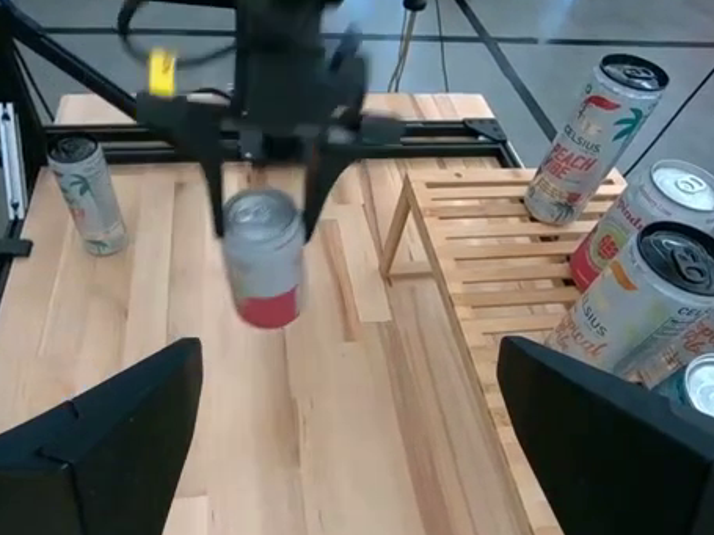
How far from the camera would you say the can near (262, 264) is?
Close to 0.369 m.

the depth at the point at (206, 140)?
The point at (206, 140) sits about 0.323 m away.

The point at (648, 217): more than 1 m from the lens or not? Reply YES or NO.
NO

